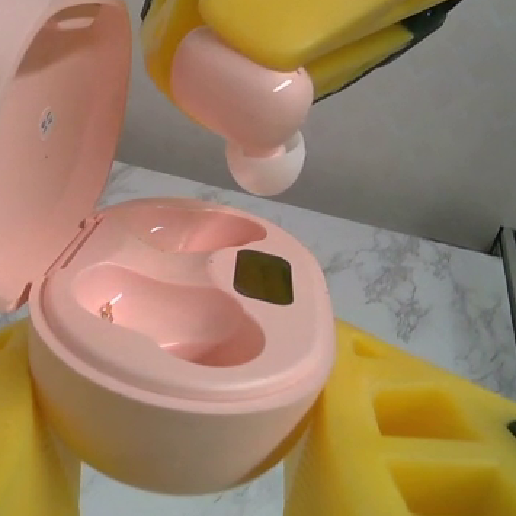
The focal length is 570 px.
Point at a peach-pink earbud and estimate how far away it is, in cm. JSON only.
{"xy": [249, 109], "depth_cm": 7.6}
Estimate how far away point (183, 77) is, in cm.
8.0
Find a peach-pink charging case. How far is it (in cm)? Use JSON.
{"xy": [180, 372], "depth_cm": 5.8}
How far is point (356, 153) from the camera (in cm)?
72.6
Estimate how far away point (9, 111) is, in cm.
7.5
